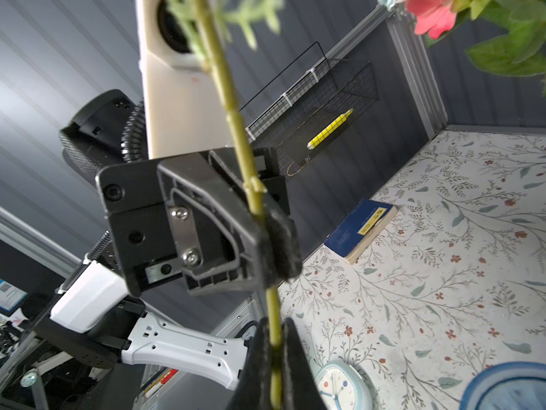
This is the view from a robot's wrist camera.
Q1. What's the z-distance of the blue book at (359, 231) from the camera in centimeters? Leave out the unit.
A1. 62.1

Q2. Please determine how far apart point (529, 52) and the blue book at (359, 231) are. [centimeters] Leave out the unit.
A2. 49.6

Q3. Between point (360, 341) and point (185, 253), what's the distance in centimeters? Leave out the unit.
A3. 46.5

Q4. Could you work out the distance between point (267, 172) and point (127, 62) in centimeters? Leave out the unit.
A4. 51.7

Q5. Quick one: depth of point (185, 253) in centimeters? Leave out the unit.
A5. 11.2

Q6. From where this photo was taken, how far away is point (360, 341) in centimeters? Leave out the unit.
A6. 45.5

